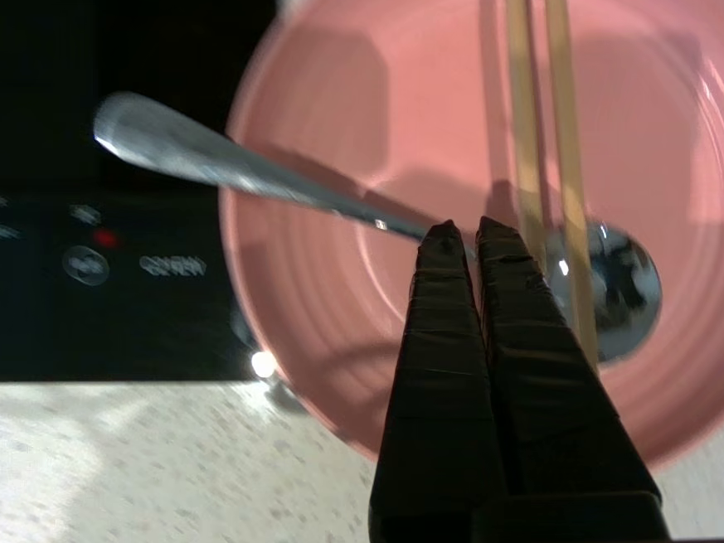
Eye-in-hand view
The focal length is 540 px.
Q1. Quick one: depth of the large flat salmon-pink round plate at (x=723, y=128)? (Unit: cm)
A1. 18.1cm

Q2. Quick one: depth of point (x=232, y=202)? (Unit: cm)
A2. 18.1cm

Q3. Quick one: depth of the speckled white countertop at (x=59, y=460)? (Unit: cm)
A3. 22.2cm

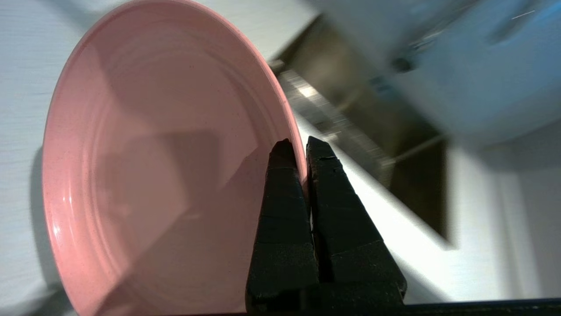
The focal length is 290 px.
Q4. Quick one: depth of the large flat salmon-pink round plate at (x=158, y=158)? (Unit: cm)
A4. 19.4cm

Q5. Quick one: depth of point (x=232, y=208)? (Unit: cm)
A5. 17.2cm

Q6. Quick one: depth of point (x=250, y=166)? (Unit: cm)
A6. 16.0cm

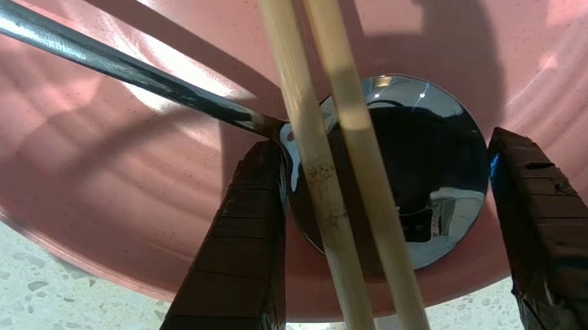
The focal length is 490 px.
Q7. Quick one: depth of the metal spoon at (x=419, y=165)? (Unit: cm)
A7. 12.9cm

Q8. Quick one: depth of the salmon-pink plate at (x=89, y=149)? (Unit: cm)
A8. 12.6cm

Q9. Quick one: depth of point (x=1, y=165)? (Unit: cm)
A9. 11.3cm

